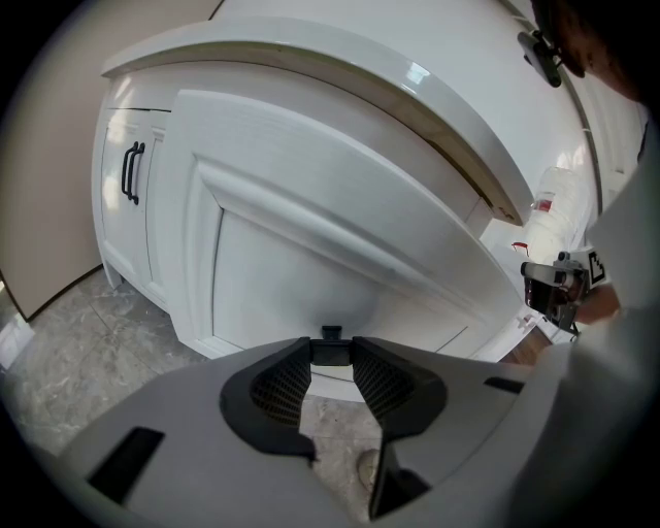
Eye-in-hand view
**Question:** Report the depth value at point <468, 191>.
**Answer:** 15.9 cm

